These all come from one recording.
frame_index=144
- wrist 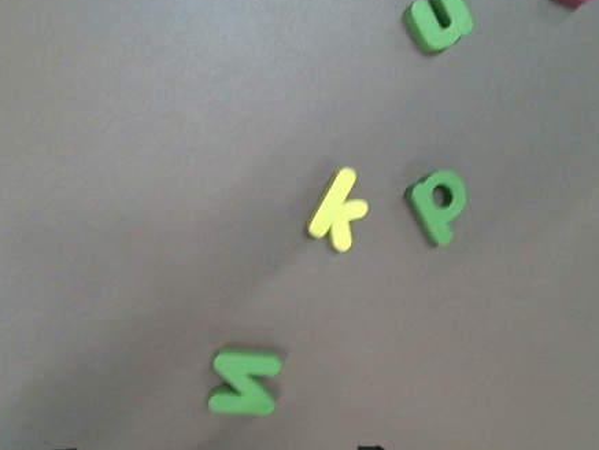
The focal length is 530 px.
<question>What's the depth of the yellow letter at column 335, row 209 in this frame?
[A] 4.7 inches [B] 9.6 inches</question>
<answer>[B]</answer>
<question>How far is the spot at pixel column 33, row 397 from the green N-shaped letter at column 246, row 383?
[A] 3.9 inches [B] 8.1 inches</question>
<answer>[A]</answer>
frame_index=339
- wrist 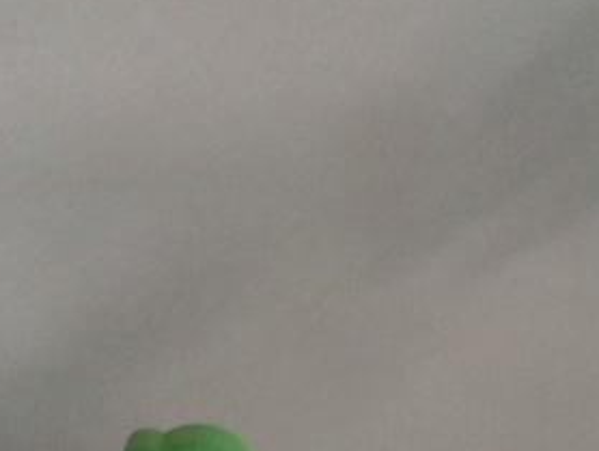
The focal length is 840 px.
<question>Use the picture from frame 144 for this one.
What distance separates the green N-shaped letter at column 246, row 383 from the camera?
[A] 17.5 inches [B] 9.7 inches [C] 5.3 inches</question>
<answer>[B]</answer>
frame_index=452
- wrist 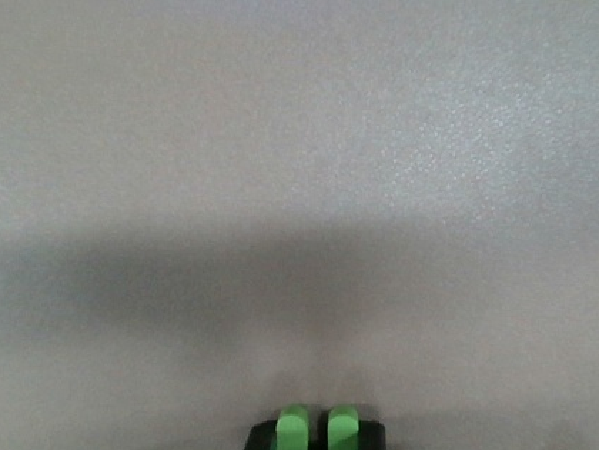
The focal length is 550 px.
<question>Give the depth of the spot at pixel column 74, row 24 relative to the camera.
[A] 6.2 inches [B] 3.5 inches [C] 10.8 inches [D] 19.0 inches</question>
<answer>[A]</answer>
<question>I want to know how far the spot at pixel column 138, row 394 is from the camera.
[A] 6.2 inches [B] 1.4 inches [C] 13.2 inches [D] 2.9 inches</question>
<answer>[A]</answer>
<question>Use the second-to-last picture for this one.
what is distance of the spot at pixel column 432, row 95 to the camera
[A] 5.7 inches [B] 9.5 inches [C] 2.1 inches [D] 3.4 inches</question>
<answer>[B]</answer>
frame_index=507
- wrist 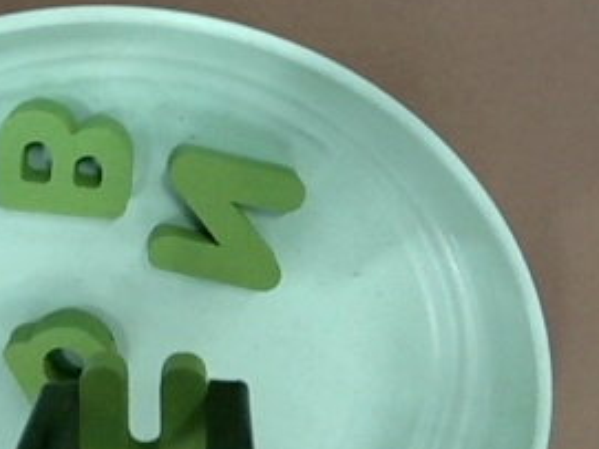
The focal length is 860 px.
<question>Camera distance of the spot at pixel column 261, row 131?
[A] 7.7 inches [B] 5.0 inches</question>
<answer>[A]</answer>
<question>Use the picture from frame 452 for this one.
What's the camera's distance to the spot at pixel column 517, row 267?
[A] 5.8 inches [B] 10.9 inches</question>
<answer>[A]</answer>
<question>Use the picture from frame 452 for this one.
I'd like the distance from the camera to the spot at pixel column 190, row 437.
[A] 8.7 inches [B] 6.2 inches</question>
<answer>[B]</answer>
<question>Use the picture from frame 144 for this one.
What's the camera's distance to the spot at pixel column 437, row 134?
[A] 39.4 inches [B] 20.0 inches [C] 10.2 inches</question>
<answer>[C]</answer>
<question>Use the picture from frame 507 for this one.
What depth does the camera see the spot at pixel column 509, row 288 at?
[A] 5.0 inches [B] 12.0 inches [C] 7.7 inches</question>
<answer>[C]</answer>
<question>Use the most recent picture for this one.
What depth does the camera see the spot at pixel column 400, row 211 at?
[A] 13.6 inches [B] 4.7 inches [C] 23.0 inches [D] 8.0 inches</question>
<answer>[D]</answer>
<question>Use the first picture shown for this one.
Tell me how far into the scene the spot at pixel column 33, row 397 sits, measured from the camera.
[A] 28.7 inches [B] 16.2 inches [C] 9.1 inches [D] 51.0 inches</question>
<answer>[C]</answer>
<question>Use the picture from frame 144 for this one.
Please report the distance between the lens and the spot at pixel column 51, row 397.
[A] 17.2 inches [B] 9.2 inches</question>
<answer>[B]</answer>
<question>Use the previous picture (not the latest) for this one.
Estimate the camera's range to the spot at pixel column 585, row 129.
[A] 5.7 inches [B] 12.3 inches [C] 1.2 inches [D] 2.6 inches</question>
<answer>[A]</answer>
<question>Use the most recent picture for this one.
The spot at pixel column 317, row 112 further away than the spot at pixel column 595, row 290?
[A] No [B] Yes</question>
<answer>[A]</answer>
